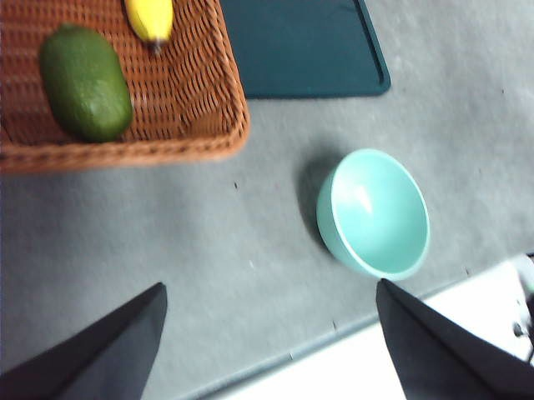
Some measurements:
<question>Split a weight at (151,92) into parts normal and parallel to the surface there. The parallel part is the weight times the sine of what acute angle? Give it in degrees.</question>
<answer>2°</answer>
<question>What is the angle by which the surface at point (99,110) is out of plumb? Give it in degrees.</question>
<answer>66°</answer>
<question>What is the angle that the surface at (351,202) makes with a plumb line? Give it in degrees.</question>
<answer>90°</answer>
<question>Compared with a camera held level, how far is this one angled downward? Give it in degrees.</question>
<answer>57°</answer>
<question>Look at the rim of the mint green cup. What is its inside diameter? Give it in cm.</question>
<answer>12 cm</answer>
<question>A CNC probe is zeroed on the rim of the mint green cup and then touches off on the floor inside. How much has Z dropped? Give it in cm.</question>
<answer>5 cm</answer>
